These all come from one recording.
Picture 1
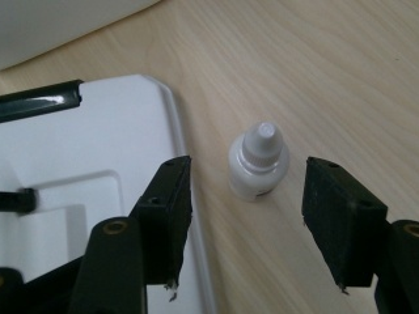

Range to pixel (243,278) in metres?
0.171
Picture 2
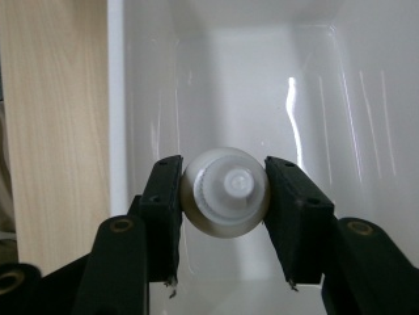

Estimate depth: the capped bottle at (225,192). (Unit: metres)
0.086
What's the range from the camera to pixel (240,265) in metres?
0.235
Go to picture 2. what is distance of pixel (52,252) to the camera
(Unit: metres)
0.236
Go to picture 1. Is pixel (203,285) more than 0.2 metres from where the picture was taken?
No.
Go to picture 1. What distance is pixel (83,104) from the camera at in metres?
0.177
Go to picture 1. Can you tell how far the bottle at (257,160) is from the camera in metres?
0.118
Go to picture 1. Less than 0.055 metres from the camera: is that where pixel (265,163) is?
No.
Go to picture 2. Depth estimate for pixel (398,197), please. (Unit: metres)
0.233
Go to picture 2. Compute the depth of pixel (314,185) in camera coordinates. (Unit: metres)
0.083
